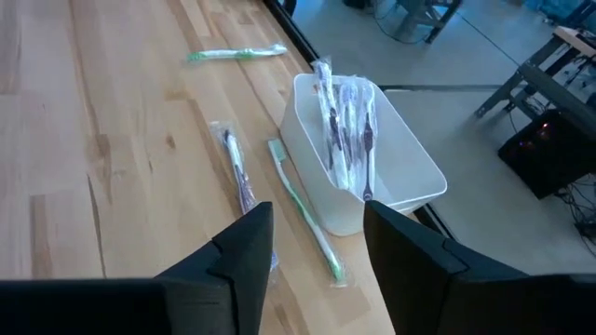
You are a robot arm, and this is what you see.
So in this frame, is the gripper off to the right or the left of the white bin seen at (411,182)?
left
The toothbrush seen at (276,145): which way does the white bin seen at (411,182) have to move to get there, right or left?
left
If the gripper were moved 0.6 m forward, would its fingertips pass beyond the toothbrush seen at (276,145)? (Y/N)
Y
